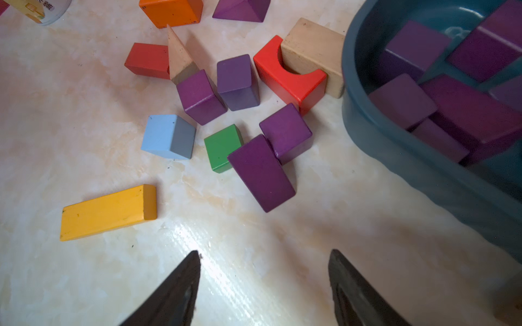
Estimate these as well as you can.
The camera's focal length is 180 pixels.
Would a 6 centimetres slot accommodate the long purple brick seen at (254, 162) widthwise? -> Yes
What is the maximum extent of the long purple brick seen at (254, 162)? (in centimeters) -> 5.2 centimetres
